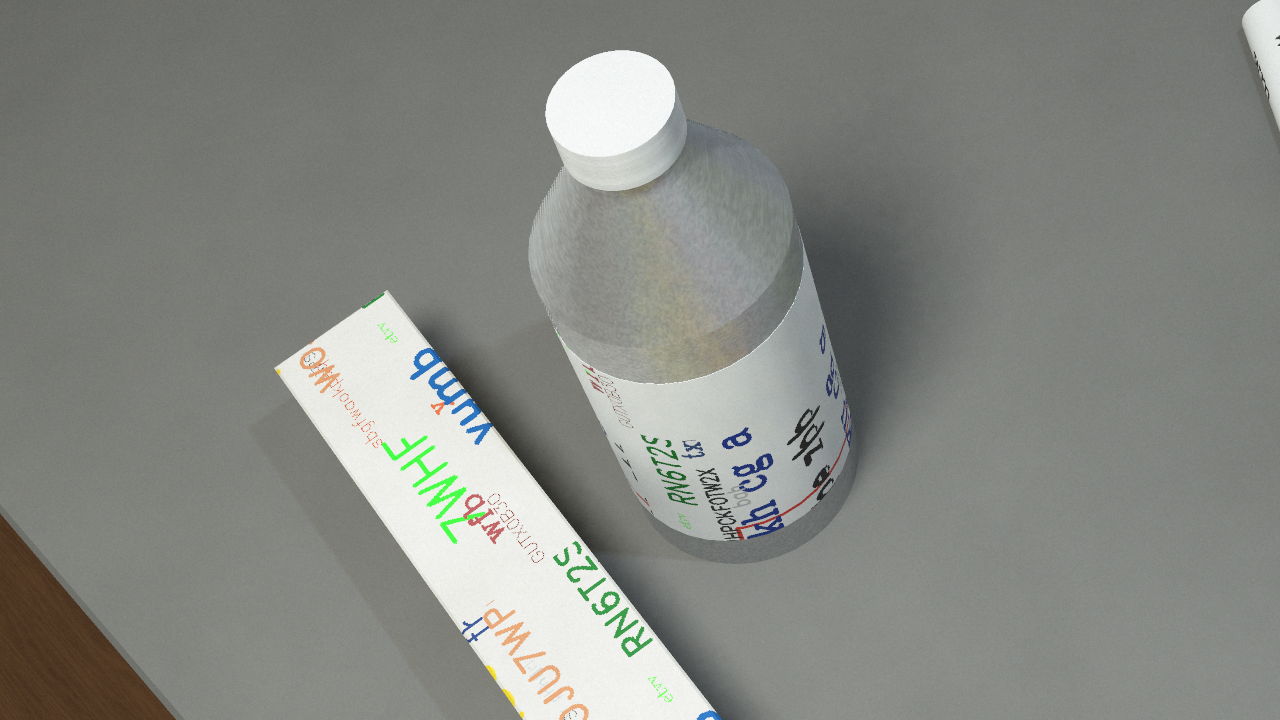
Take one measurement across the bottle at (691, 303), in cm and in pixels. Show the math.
Actual size ≈ 6.4 cm
Opposite edges: (561, 341), (810, 269)
Apparent size = √((810 − 561)² + (341 − 269)²) = 259 px
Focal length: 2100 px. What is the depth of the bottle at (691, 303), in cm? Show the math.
Depth = focal length × actual size ÷ apparent size = 2100 × 6.4 ÷ 259 = 51.9 cm
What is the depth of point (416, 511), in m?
0.57
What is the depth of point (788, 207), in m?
0.51
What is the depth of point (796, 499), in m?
0.57
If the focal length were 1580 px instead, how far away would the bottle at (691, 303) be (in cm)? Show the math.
Depth = focal length × actual size ÷ apparent size = 1580 × 6.4 ÷ 259 = 39.0 cm
